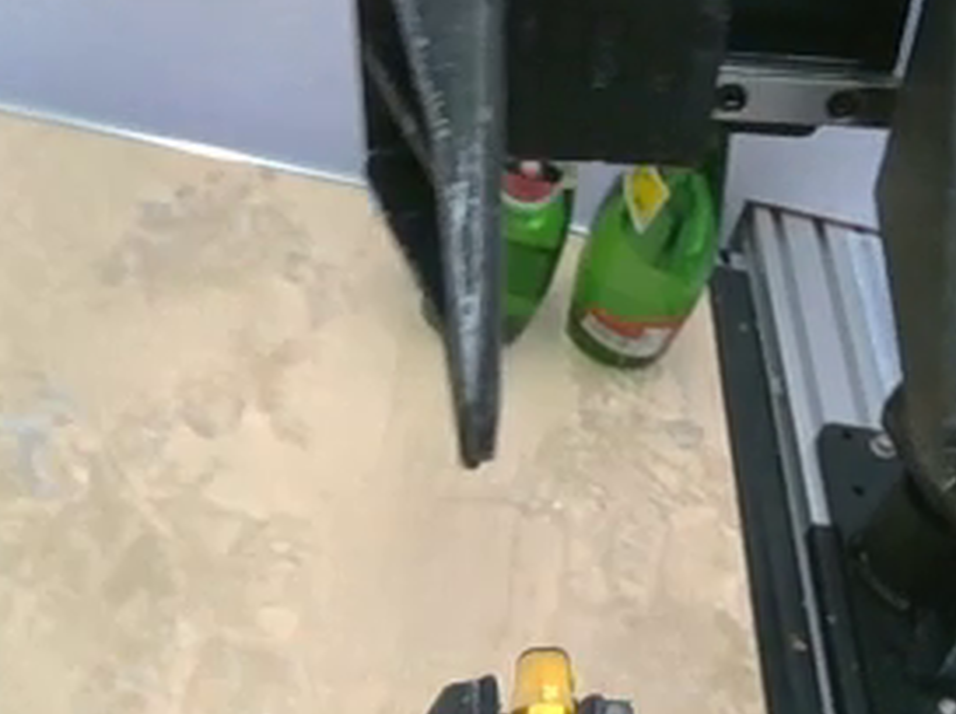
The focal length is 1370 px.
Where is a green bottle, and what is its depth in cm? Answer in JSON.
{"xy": [649, 253], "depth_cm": 69.7}
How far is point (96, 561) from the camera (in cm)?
57.8
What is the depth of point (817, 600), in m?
0.692
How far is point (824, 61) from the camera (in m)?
0.238
